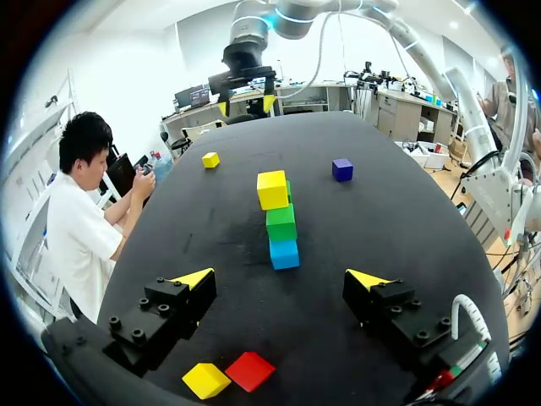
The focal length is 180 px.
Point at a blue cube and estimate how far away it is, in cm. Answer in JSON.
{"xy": [284, 253], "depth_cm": 19.0}
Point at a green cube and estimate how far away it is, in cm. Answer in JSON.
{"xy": [281, 224], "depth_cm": 18.3}
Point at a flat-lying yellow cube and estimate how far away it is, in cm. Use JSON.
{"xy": [211, 160], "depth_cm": 41.5}
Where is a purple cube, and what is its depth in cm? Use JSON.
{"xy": [342, 168], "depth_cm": 29.7}
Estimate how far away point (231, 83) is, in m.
0.326
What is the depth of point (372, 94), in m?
1.679
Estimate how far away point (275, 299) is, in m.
0.180
